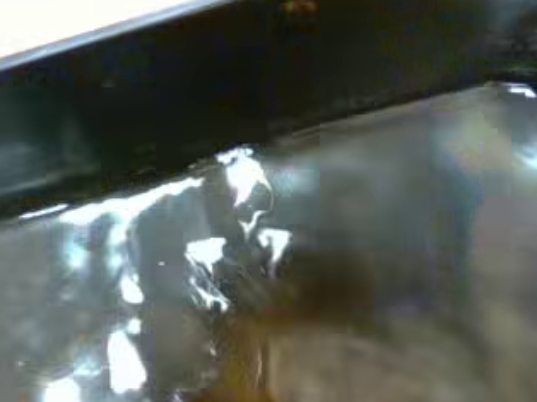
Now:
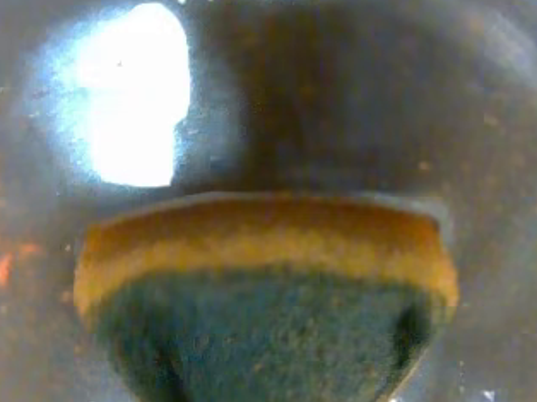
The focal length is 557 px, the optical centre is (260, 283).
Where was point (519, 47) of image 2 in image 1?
out of view
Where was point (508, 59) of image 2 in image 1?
out of view
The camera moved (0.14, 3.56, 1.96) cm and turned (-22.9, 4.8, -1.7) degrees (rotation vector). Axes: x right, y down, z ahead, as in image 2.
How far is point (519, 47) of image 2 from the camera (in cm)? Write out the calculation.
Same point in image 1: out of view, so can't triangulate
Estimated depth ≈ 8.5 cm
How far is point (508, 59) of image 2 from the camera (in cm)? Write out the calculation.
Same point in image 1: out of view, so can't triangulate
Estimated depth ≈ 8.6 cm
